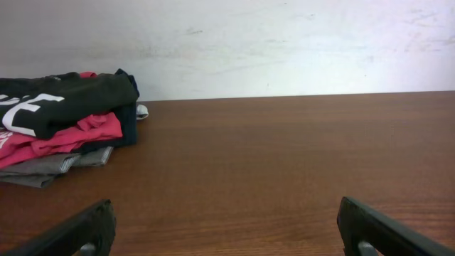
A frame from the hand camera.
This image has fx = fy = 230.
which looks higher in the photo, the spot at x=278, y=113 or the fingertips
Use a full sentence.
In the photo, the spot at x=278, y=113 appears higher than the fingertips.
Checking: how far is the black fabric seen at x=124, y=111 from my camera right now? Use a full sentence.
The picture puts the black fabric seen at x=124, y=111 at a depth of 18 in.
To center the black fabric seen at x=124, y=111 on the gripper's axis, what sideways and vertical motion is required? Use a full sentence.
The in-plane displacement from the gripper axis to the black fabric seen at x=124, y=111 amounts to 8 in left and 4 in down.
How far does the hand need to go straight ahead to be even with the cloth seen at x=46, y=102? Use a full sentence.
The remaining forward travel before the fingers are even with the cloth seen at x=46, y=102 is 10 in.
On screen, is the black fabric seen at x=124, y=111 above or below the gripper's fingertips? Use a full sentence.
In the image, the black fabric seen at x=124, y=111 is above the gripper's fingertips.
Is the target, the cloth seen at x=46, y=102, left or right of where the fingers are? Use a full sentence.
Aligning the TCP with the cloth seen at x=46, y=102 requires a shift to the left.
